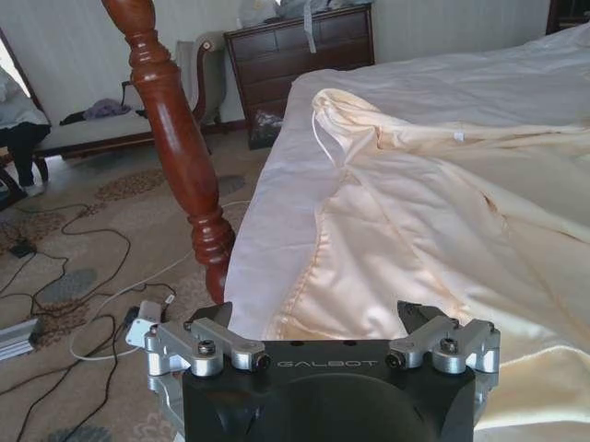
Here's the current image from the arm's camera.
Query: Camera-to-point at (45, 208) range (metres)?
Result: Approximately 2.64 m.
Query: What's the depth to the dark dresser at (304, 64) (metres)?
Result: Approximately 2.98 m.
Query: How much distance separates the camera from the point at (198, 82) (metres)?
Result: Approximately 2.82 m.
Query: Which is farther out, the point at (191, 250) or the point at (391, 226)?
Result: The point at (191, 250).
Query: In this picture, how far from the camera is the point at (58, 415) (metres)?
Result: Approximately 1.07 m.
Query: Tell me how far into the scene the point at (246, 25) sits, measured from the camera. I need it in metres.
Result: Approximately 2.99 m.
